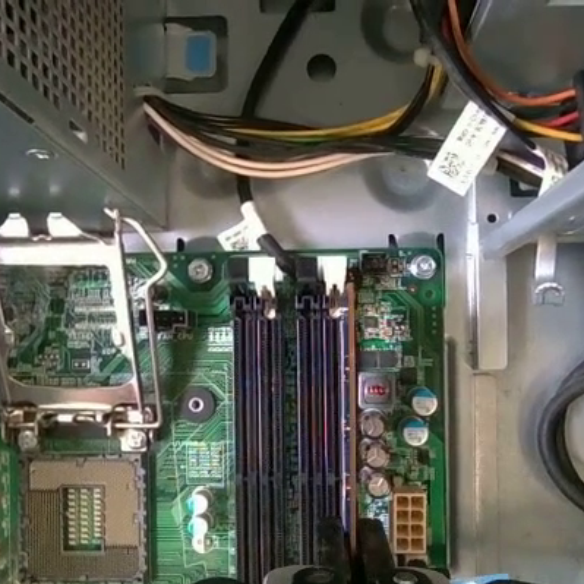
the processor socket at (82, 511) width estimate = 3.9 cm
